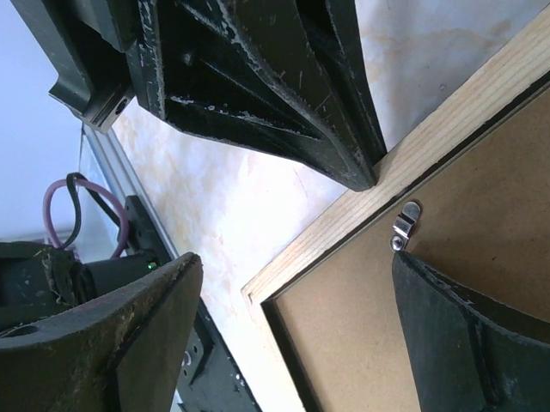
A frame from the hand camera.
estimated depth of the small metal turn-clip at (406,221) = 141mm.
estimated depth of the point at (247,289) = 224mm.
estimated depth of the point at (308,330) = 200mm.
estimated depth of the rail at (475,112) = 110mm.
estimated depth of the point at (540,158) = 105mm.
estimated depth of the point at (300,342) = 207mm.
